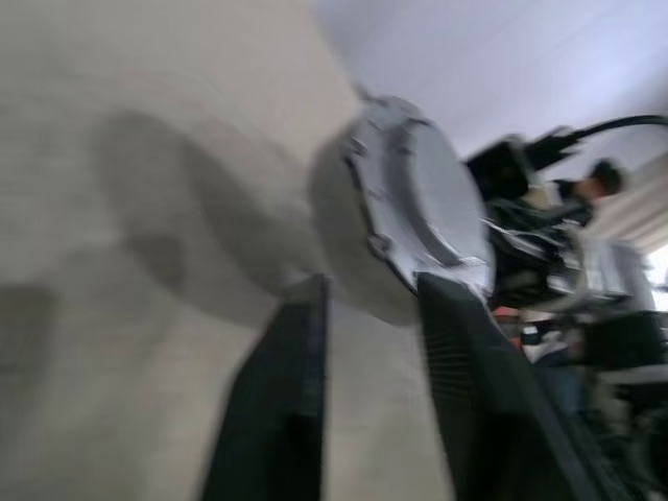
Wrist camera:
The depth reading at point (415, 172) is 14 cm.
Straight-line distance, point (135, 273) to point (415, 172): 10 cm.
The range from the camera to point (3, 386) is 9 cm.
